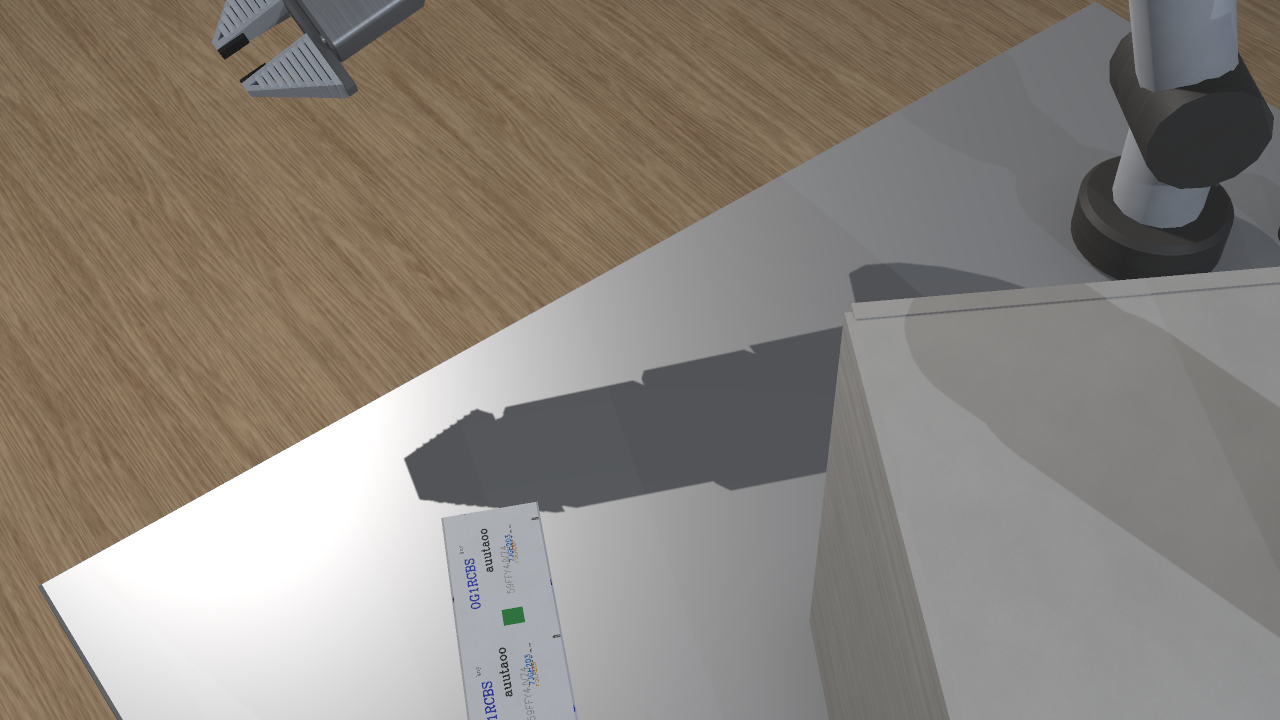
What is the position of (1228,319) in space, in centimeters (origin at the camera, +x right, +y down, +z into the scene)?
(23.0, -1.6, 58.9)

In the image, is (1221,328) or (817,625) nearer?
(1221,328)

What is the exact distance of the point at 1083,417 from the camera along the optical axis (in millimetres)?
558

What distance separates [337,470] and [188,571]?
0.314ft

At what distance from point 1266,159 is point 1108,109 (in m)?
0.11

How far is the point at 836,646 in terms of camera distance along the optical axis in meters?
0.69

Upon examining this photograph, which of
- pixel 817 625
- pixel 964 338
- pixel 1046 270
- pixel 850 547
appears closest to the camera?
pixel 964 338

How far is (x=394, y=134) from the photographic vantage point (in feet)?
7.01

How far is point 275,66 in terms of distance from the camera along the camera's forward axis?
0.79 m

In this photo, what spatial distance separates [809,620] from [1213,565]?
0.920 ft

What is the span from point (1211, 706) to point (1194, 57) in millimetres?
440

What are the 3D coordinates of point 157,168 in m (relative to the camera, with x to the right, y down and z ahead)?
(-0.670, -0.266, 2.098)

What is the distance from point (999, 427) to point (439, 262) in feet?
4.81

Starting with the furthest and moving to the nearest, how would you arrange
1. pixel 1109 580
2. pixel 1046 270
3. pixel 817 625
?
pixel 1046 270, pixel 817 625, pixel 1109 580

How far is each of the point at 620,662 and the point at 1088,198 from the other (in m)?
0.41

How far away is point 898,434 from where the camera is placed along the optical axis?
1.820ft

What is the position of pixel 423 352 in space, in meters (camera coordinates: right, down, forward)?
(-0.266, -0.009, 1.855)

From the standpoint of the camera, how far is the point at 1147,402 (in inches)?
22.14

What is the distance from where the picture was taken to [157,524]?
0.81m

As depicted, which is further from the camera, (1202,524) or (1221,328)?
(1221,328)

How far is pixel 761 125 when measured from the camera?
2.13 metres

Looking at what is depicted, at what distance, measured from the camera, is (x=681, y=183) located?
6.734 feet

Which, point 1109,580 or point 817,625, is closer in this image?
point 1109,580
